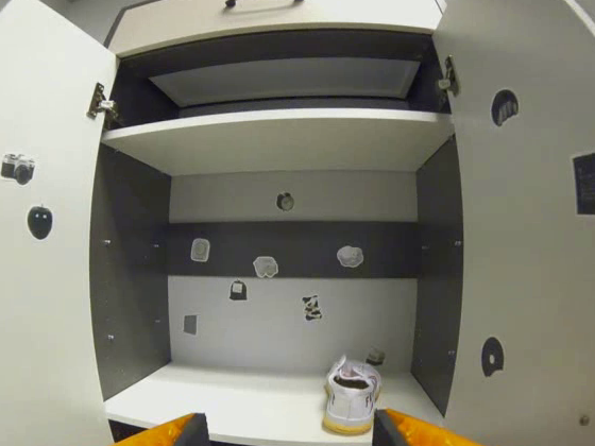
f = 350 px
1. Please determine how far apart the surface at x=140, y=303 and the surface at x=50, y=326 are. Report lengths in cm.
25.0 centimetres
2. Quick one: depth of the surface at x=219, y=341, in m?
0.643 metres
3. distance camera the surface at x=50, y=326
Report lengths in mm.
294 millimetres
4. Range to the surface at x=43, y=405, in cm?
24.6 centimetres
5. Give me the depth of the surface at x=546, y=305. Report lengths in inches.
7.4 inches
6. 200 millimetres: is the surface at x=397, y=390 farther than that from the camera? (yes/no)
yes
